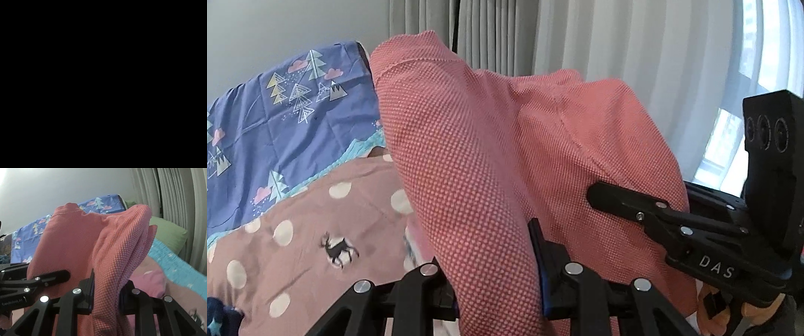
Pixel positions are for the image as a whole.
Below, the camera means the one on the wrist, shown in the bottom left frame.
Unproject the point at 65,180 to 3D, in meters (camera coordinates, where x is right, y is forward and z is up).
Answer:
(-0.498, 1.068, 0.895)

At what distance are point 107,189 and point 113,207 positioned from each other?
1.181 feet

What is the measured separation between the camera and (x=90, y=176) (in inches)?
43.05

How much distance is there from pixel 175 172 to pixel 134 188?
81.1 cm

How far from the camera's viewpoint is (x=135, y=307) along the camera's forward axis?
0.232 ft

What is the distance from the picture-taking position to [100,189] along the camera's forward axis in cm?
116.8

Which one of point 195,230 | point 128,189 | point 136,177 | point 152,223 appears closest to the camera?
point 195,230

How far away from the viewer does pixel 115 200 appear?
3.426 ft

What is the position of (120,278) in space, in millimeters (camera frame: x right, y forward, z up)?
(14, 86, -22)

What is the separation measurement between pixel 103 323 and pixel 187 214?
31.09 inches

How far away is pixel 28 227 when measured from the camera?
1.06 metres

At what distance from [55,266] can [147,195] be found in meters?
1.24

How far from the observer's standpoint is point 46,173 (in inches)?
38.87

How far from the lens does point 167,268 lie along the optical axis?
1.427 feet

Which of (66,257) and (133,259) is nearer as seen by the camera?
(133,259)

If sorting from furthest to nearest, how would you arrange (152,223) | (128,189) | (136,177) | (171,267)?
(128,189), (136,177), (152,223), (171,267)

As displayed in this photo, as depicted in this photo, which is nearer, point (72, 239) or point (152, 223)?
point (72, 239)

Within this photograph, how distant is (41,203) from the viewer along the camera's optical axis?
1128 mm

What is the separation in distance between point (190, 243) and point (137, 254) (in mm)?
800

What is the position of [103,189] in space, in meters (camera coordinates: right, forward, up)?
(-0.002, 1.177, 0.773)

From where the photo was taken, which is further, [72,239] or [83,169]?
[83,169]

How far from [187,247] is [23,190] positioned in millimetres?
2011

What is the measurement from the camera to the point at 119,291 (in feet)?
0.28
